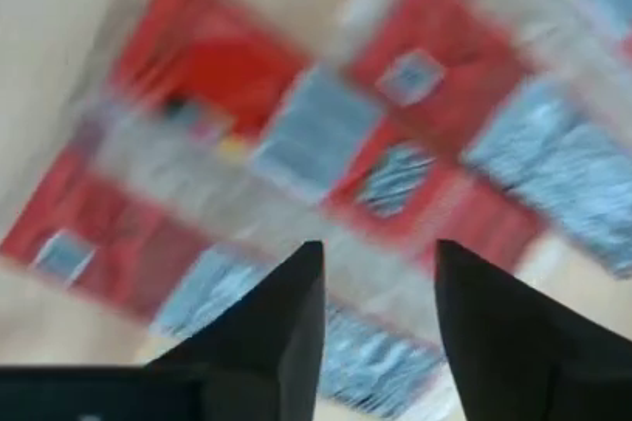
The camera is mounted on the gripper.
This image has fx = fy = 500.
<question>Distance of the barcode at column 67, row 253 from the lens?</question>
<answer>~154 millimeters.</answer>
<question>Would you say the barcode at column 67, row 253 is wider than 33 millimeters? Return a boolean.</question>
<answer>False</answer>
